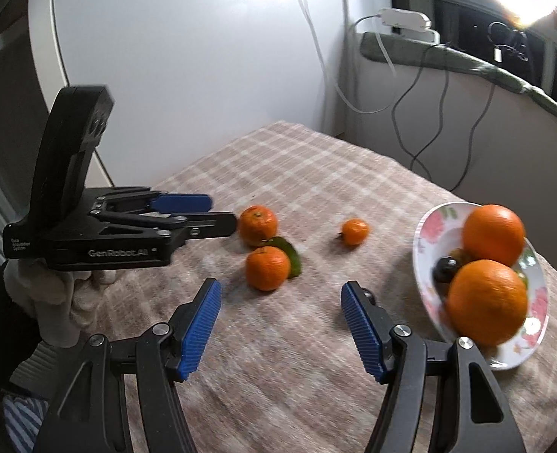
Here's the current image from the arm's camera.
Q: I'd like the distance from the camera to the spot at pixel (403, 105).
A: Approximately 454 millimetres.
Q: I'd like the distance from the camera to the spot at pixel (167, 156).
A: Approximately 353 millimetres.
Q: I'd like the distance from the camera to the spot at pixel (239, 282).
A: Approximately 201 millimetres.
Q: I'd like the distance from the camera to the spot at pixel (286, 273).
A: Approximately 187 millimetres.
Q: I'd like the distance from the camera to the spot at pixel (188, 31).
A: Approximately 250 millimetres.
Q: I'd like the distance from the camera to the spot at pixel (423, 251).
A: Approximately 170 millimetres.
